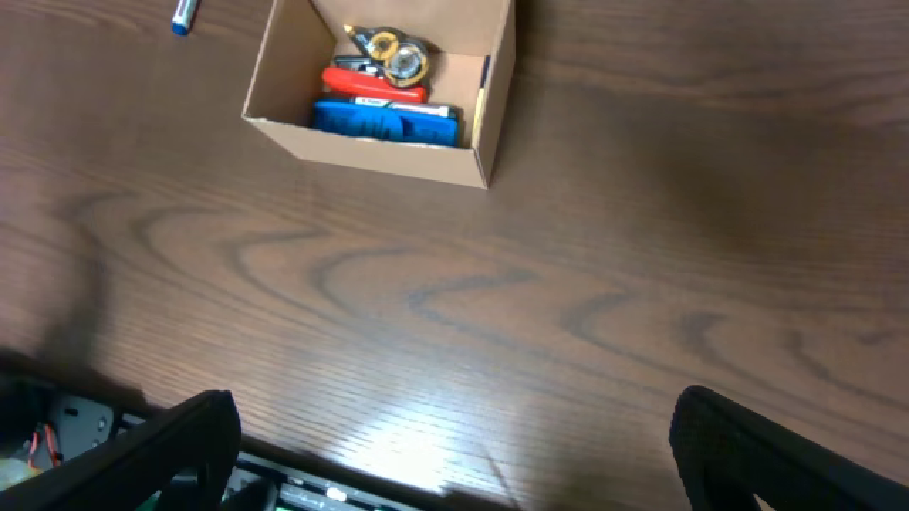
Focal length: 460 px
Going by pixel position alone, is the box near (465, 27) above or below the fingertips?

above

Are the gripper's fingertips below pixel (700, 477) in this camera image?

no

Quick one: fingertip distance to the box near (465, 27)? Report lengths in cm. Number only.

39.2

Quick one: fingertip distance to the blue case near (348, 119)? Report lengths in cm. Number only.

38.1

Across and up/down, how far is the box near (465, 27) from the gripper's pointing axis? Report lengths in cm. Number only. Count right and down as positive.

(1.0, -8.5)

